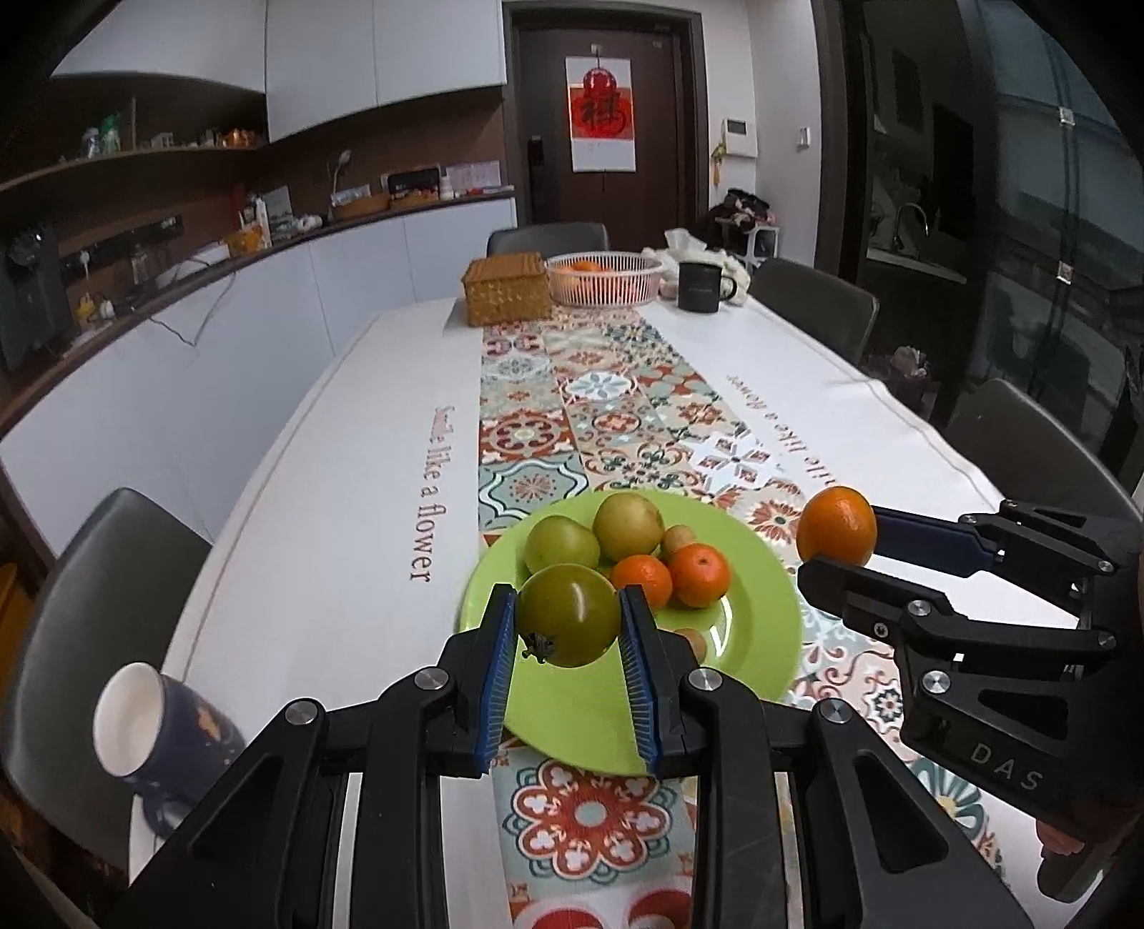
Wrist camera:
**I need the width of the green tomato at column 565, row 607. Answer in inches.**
I'd say 1.0 inches.

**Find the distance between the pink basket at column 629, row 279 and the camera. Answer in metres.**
Around 0.758 metres.

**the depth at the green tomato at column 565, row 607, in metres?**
It's roughly 0.098 metres from the lens.

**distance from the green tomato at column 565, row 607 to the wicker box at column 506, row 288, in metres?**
It comes to 0.731 metres.

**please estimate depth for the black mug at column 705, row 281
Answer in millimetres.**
Looks like 732 millimetres.

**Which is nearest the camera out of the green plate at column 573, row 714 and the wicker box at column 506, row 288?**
The green plate is closest.

